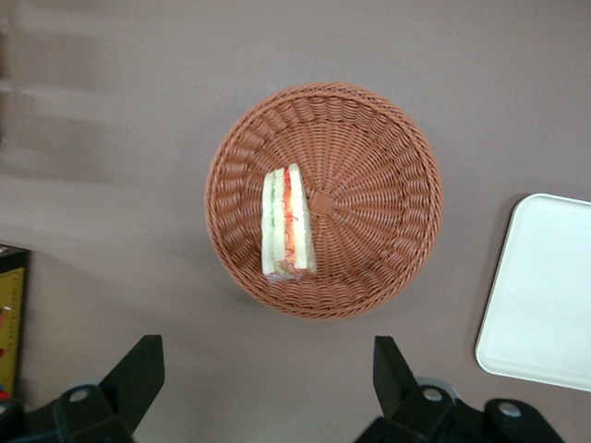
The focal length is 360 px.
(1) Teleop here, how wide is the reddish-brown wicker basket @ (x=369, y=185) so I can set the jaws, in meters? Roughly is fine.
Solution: 0.29
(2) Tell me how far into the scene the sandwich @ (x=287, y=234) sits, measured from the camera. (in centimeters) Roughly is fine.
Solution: 40
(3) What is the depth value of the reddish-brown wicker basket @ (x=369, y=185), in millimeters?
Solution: 473
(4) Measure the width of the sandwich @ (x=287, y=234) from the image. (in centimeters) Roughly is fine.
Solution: 6
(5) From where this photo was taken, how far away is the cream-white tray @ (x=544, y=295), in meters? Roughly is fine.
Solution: 0.51
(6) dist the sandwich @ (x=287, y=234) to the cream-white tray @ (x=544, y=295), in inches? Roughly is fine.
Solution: 15
